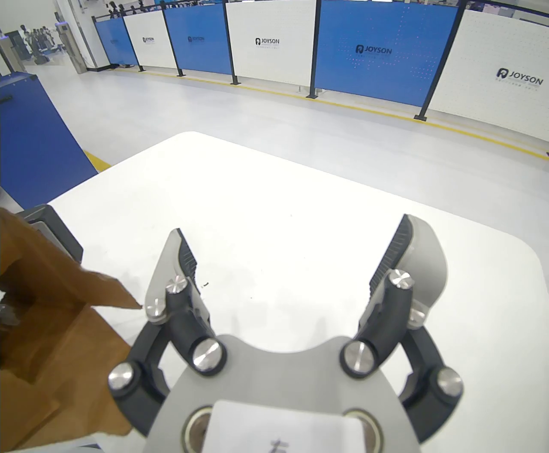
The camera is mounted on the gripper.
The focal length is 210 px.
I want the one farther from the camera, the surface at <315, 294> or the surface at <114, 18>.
The surface at <114, 18> is further away.
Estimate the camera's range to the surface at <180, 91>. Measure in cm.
Maybe 323.9 centimetres.
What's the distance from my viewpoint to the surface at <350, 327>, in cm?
28.3 centimetres or so.
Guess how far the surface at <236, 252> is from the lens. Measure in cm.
Its depth is about 36.6 centimetres.
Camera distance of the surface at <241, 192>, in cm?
48.3 centimetres or so.
